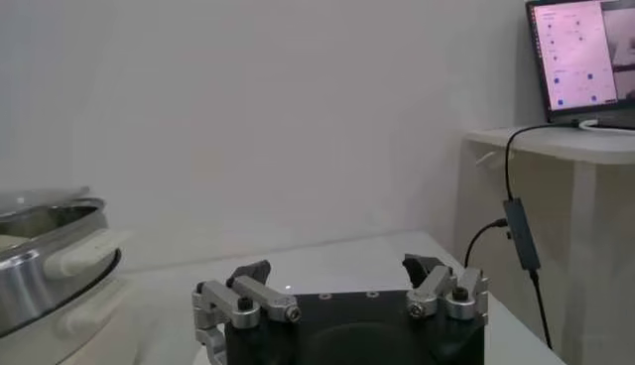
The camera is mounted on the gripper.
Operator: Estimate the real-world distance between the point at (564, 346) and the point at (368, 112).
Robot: about 70.6 centimetres
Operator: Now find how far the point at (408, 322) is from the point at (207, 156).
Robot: about 65.8 centimetres
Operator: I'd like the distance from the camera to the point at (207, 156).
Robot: about 72.0 centimetres
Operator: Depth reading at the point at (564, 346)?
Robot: about 74.9 centimetres
